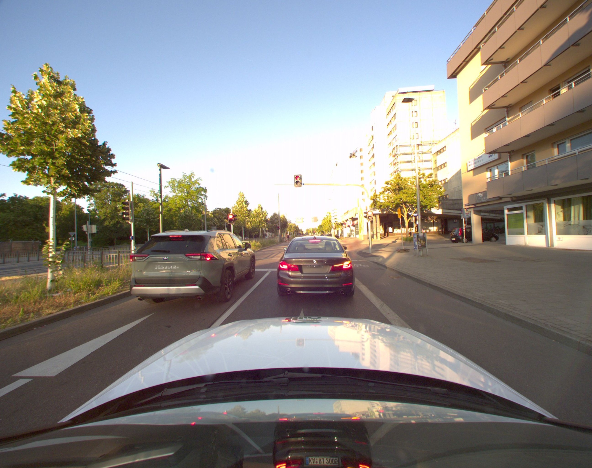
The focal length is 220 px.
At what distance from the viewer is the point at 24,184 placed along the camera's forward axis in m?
6.15

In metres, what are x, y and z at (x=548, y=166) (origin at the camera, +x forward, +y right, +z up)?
(10.20, 11.43, 3.00)

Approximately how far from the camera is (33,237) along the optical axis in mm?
32781

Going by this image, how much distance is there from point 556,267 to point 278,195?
41.4 metres

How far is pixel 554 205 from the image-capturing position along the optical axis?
11.7m

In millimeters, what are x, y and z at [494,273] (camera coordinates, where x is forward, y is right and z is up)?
(6725, 5889, -1214)

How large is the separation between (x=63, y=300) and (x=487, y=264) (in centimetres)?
1271

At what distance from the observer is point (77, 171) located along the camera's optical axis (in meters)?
6.89

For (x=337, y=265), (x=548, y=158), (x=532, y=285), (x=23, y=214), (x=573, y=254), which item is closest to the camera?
(x=337, y=265)

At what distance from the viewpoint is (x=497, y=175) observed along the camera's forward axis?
1502 centimetres

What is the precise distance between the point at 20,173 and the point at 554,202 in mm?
21855

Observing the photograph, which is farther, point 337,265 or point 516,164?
point 516,164

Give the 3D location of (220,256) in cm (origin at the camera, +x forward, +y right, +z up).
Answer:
(484, -173, -52)

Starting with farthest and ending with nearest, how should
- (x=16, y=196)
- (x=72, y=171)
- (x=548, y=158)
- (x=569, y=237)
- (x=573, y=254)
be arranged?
1. (x=16, y=196)
2. (x=569, y=237)
3. (x=548, y=158)
4. (x=573, y=254)
5. (x=72, y=171)

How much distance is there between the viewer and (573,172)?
30.2 ft

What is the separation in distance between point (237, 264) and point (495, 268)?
8.23m

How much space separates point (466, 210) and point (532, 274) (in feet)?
46.8

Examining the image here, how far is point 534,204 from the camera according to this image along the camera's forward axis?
43.1 ft

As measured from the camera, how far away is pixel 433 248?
1543 centimetres

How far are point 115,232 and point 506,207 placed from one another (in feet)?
219

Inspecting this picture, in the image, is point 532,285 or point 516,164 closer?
point 532,285

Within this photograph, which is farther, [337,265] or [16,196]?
[16,196]

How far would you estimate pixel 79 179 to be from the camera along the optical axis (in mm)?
6209
